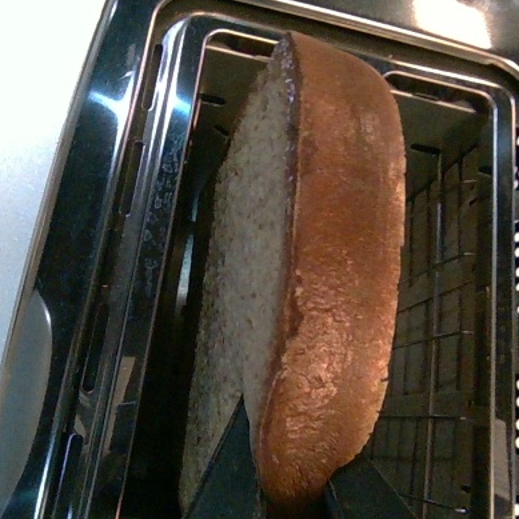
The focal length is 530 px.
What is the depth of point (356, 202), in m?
0.07
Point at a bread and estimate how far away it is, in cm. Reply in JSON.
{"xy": [308, 206], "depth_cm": 7.3}
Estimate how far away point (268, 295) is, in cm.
7.7
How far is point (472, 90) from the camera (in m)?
0.16
